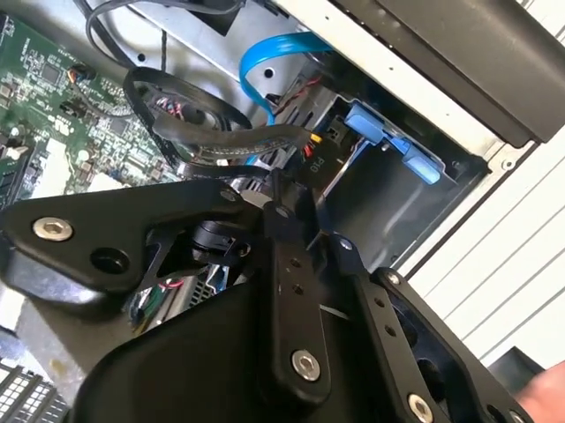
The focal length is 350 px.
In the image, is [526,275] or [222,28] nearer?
[222,28]

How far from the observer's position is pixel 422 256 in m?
0.156

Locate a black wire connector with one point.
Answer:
[320,160]

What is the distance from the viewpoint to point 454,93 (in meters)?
0.127

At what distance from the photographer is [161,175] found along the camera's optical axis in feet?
0.961

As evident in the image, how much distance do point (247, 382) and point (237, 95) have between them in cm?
24.5

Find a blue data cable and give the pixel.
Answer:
[249,66]

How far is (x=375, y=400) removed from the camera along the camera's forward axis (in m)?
0.069

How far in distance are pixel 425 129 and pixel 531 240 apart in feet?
0.908

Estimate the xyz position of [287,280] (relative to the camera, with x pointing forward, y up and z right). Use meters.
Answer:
(0.085, -0.017, 0.002)

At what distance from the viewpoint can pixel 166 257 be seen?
0.325 ft

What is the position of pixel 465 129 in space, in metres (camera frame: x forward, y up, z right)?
(0.132, 0.031, 0.070)

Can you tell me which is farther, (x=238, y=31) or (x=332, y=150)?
(x=238, y=31)

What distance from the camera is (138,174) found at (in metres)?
0.292

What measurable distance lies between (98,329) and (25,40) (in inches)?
11.09

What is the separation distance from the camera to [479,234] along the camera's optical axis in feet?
1.112

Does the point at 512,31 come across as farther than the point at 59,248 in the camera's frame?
Yes

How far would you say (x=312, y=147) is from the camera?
0.153m

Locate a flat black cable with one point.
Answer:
[222, 140]

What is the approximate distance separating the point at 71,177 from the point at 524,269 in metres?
0.438
